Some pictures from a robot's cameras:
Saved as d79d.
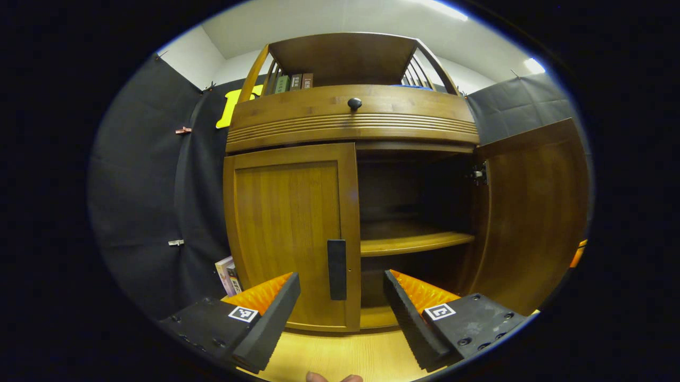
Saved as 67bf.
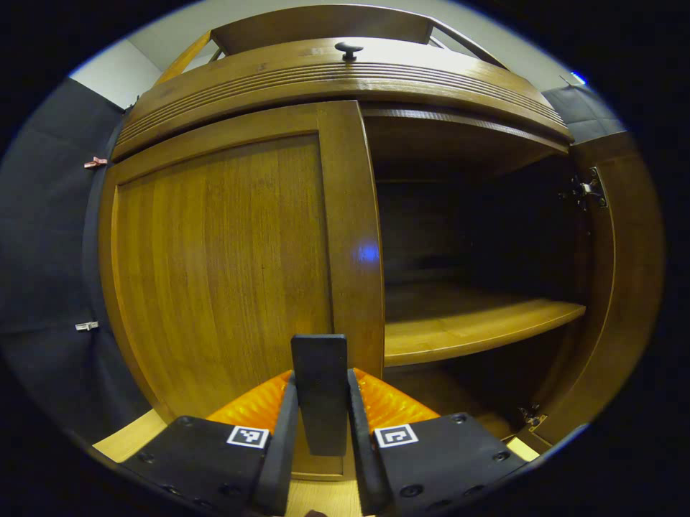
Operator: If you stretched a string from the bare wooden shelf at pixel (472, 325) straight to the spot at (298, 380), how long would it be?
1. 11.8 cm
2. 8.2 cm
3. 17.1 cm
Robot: 3.
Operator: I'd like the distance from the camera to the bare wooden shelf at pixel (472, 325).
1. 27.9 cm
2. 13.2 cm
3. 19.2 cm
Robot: 3.
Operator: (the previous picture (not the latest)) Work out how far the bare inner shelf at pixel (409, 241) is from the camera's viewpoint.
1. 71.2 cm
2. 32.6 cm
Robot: 2.
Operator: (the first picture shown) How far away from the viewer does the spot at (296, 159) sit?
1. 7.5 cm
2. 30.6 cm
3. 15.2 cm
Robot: 2.
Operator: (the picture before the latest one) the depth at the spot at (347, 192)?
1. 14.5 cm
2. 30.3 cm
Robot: 2.
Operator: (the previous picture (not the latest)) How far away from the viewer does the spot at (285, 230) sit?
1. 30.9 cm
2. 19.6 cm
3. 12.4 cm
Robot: 1.
